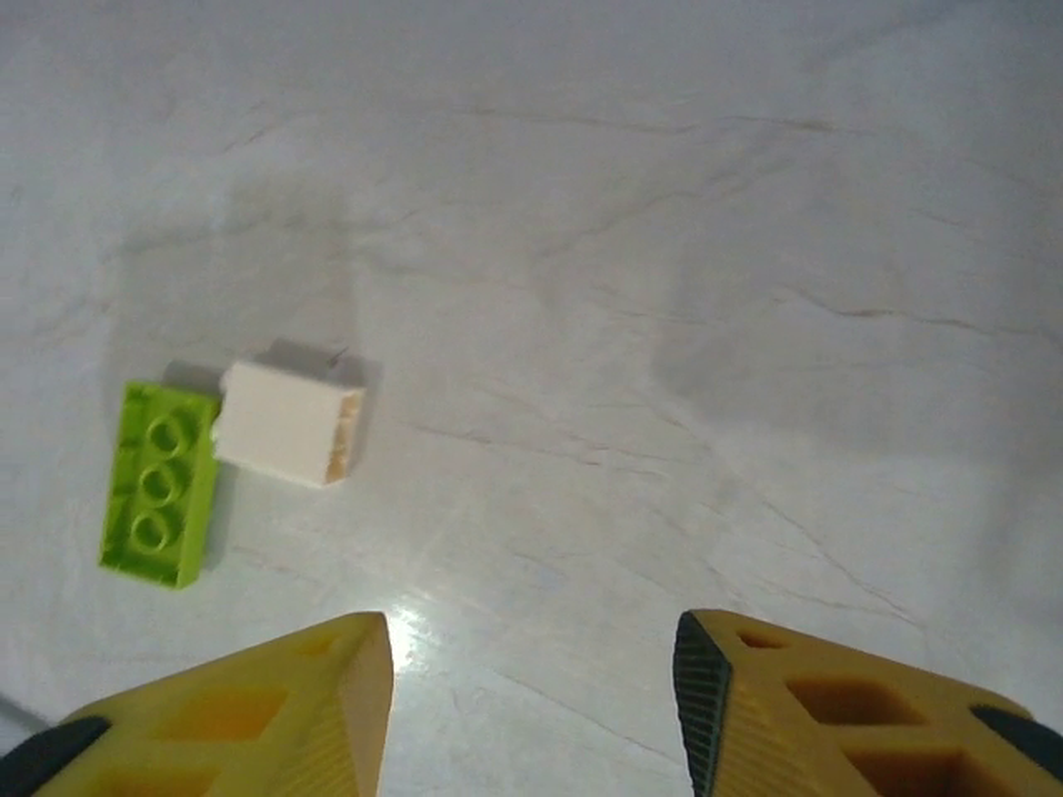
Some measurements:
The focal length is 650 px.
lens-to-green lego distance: 215 millimeters
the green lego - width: 34 millimeters
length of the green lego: 63 millimeters
